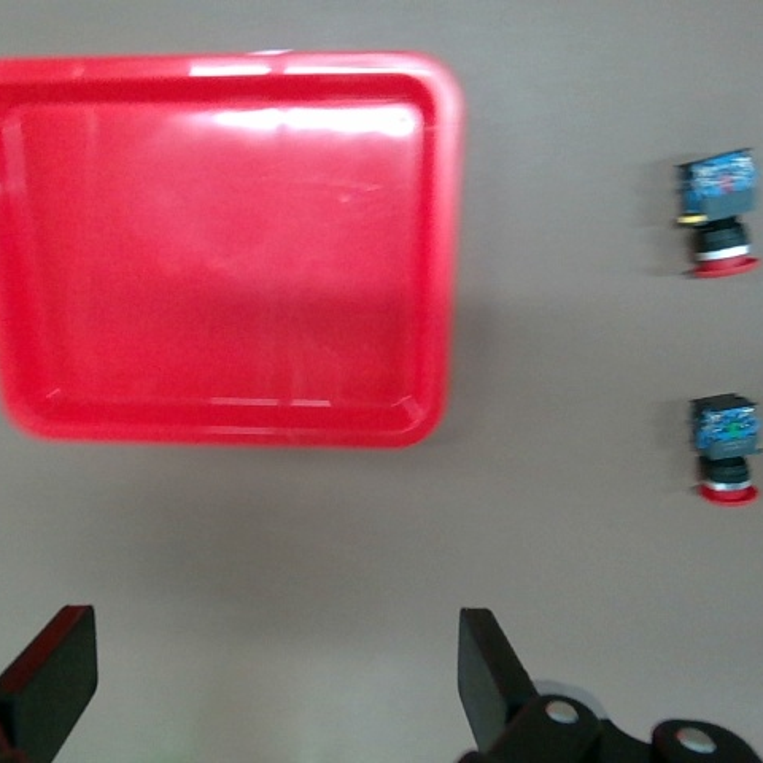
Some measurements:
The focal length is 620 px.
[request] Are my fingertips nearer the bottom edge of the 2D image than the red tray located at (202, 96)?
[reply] Yes
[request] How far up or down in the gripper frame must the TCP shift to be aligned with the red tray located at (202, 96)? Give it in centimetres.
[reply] Up 23.6 centimeters
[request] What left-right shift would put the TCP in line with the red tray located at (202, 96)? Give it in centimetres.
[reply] Left 6.8 centimeters
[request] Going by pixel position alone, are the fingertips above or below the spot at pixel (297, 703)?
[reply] Above
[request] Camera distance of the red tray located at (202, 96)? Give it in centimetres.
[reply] Roughly 41.2 centimeters
